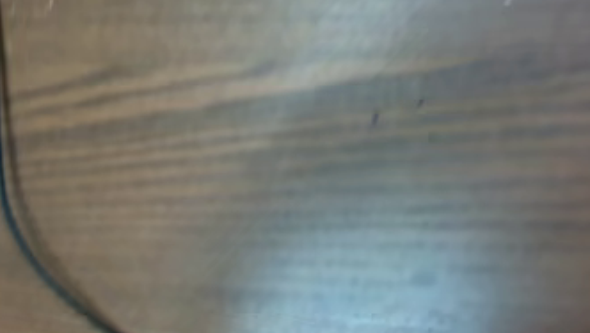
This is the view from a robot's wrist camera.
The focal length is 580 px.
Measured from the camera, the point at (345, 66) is 25 cm away.
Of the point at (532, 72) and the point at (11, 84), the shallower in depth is the point at (532, 72).
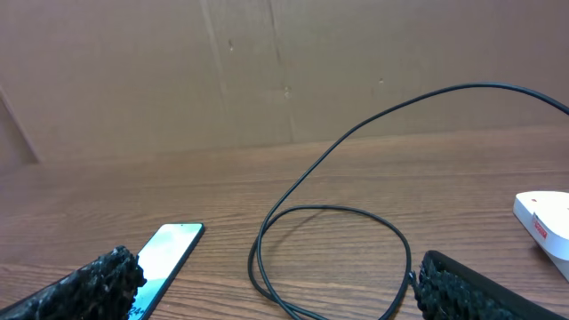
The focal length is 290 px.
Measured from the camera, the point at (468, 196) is 38 cm away.
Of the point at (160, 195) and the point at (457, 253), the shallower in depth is the point at (457, 253).
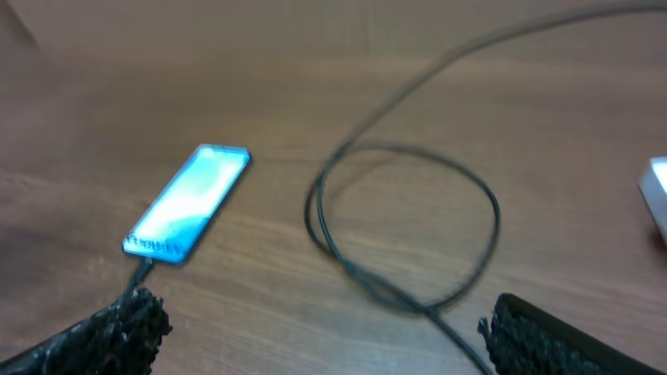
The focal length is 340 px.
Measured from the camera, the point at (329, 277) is 29 cm away.
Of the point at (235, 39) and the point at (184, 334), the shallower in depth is the point at (184, 334).
